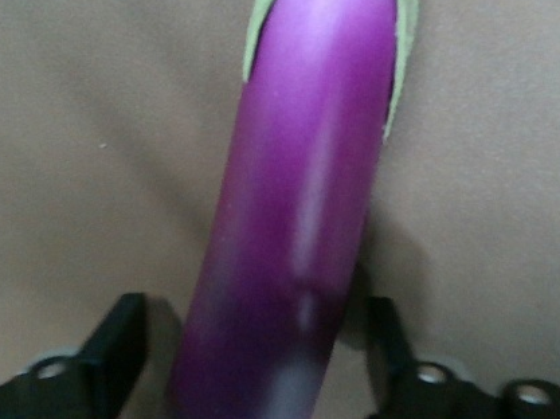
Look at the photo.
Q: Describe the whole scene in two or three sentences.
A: A glossy purple eggplant with green tips at its top end lies on a plain brownish-grey surface. Two black gripper fingers with metal screws reach in from the lower left and lower right, one on each side of it. Soft shadows fall on the surface around it.
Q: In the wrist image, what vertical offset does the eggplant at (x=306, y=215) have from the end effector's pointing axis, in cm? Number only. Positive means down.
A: -5.1
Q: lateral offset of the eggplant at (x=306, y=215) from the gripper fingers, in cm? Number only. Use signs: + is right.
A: +1.4
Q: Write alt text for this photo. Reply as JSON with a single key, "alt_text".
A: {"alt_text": "A glossy purple eggplant on a plain brownish-grey surface, with black gripper fingers on either side of its lower part."}
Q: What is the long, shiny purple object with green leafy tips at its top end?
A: An eggplant
